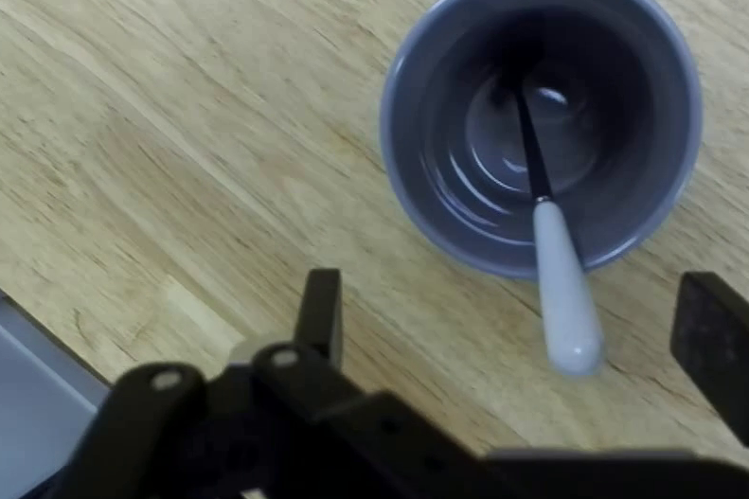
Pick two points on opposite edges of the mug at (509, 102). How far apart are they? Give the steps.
True size ≈ 8.2 cm
Edge pixels: (385, 161), (675, 25)
Size in pixels = √((675 - 385)² + (161 - 25)²) = 320 px
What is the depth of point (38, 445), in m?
1.006
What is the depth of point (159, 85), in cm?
34.2
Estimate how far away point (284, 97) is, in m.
0.329
